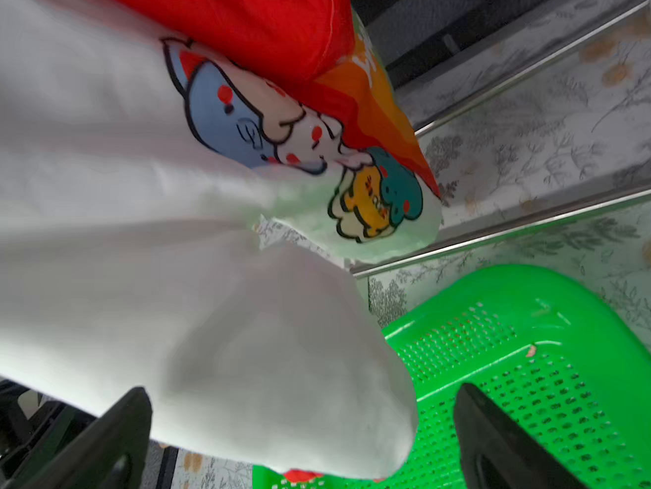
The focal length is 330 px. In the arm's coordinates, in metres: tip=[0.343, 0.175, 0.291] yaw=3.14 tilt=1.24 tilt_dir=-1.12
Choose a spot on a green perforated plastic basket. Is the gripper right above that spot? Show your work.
Green perforated plastic basket: pixel (588, 394)
Where the gripper would land: (604, 424)
Error right in the image ≈ -0.002 m
Error up in the image ≈ 0.019 m
Image right, in the arm's axes = (cos(yaw), sin(yaw)) = (cos(3.14), sin(3.14)) = (-1.000, 0.002)
Image up, in the arm's axes = (-sin(yaw), cos(yaw)) = (-0.002, -1.000)
Move = error right × image right + error up × image up = -0.002 × (-1.000, 0.002) + 0.019 × (-0.002, -1.000) = (0.002, -0.019) m
Goal = tip + move = (0.343, 0.175) + (0.002, -0.019) = (0.345, 0.156) m
Length of the move = √(0.002² + (-0.019)²) = 0.019 m
Lined up (within 0.02 m)? 0.019 < 0.02, so yes
